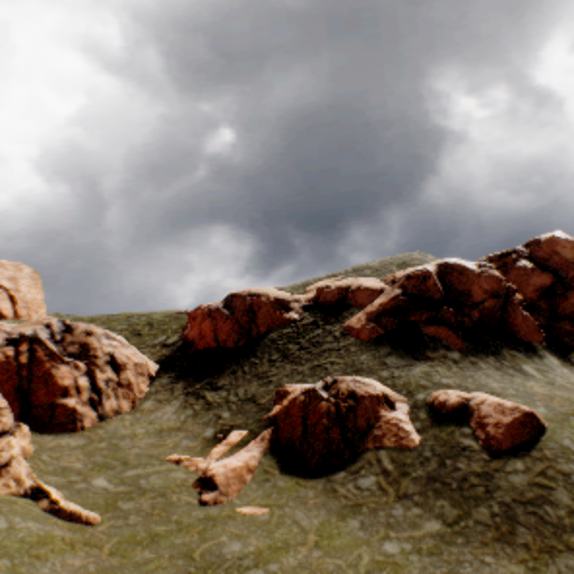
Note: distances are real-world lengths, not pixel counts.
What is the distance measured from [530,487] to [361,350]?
1295 centimetres

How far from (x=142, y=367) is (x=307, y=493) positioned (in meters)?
16.1

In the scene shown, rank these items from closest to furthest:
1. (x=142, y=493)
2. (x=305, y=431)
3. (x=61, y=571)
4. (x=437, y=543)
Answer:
1. (x=61, y=571)
2. (x=437, y=543)
3. (x=142, y=493)
4. (x=305, y=431)

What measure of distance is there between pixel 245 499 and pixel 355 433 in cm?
566

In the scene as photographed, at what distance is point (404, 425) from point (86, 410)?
16.8 metres

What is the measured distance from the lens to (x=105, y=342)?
36.5m

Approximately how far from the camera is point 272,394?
33677 millimetres

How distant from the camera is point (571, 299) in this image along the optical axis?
42.0 m

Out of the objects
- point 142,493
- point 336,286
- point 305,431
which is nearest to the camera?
point 142,493

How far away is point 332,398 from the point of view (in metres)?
28.8

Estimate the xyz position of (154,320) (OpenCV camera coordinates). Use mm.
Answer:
(-10466, 2801, 51040)

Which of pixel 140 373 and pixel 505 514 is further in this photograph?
pixel 140 373

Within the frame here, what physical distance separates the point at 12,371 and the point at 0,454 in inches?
372

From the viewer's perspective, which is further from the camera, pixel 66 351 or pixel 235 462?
pixel 66 351

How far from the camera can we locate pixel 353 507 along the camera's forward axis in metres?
23.9

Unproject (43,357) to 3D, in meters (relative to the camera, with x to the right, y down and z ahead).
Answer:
(-12.63, 3.76, 33.80)

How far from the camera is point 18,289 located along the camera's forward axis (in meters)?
66.6

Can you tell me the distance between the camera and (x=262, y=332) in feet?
132

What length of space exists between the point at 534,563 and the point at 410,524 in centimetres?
450

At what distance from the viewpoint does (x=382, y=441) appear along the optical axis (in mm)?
27113

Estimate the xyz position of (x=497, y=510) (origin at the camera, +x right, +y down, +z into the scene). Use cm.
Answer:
(770, 815, 2213)

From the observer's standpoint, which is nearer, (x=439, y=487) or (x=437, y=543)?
(x=437, y=543)

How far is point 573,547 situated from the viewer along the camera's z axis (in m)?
20.2
